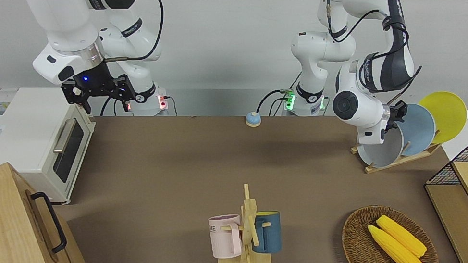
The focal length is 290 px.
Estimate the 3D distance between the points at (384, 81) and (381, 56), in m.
0.06
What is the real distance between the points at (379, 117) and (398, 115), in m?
0.16
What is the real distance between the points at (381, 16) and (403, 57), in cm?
14.0
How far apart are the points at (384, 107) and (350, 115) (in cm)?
14.2
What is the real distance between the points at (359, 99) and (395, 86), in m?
0.09
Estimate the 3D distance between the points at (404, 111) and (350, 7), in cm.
35.7
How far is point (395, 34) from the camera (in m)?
0.71
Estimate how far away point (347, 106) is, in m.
0.75
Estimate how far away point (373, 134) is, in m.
0.84
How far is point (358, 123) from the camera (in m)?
0.78
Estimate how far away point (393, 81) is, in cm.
70.7
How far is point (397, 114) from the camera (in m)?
0.93
